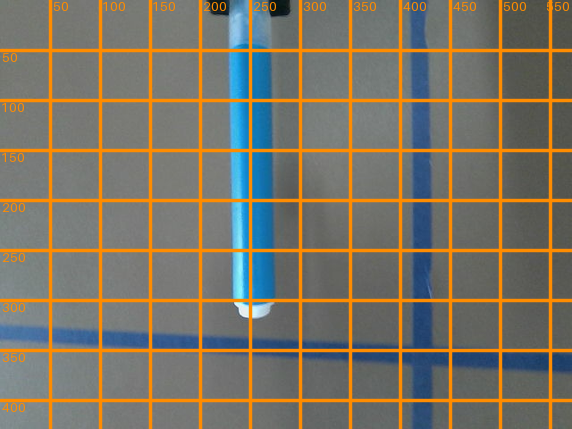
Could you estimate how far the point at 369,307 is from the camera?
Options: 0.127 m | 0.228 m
0.228 m
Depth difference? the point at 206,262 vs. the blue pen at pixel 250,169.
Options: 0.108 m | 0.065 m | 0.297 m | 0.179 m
0.108 m
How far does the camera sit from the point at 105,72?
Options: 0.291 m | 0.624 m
0.291 m
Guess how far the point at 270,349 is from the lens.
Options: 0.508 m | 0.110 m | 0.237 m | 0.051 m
0.237 m
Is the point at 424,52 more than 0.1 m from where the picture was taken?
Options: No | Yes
Yes
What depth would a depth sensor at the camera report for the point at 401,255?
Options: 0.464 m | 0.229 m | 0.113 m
0.229 m
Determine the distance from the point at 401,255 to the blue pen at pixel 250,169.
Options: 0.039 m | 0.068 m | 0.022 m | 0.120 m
0.120 m
